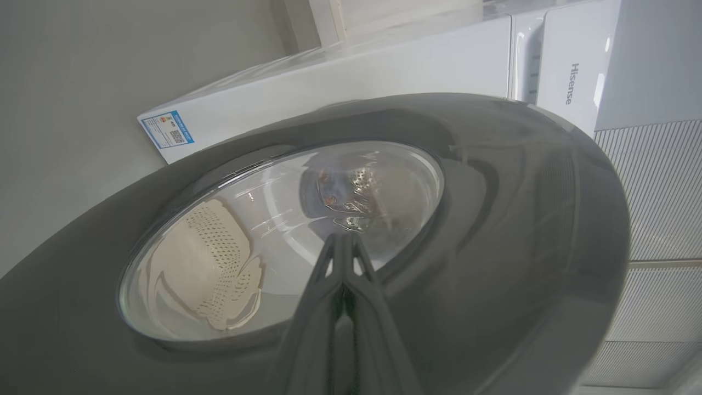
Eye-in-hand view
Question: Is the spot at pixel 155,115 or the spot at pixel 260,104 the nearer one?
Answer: It's the spot at pixel 260,104.

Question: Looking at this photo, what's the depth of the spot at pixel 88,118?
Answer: Depth: 46.0 cm.

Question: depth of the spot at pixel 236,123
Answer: 49.6 cm from the camera.

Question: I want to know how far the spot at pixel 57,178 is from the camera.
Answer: About 41.1 cm from the camera.

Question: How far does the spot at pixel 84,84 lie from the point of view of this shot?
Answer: 45.8 cm.

